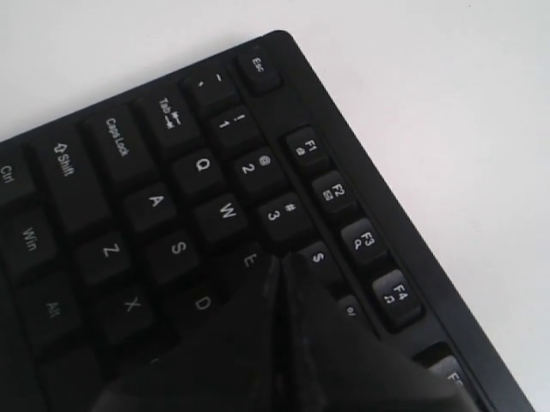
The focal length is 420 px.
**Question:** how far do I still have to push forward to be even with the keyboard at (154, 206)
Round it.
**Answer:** 3 centimetres

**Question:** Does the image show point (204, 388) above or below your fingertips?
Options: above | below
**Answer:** below

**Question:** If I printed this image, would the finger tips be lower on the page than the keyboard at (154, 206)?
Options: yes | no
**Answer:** yes

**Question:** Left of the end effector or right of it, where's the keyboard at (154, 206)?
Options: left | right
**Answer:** left

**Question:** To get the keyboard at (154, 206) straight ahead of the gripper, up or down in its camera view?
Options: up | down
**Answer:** up

